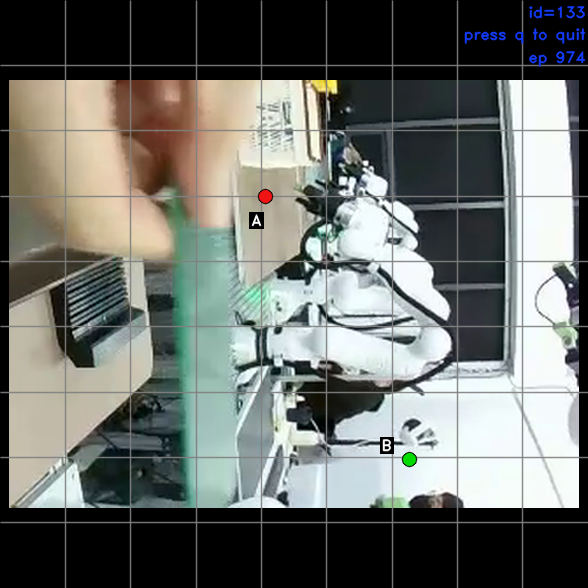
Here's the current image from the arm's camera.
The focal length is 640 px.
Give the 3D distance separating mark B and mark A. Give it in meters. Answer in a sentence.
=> That's roughly 3.63 meters.
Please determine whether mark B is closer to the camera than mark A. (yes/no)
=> no
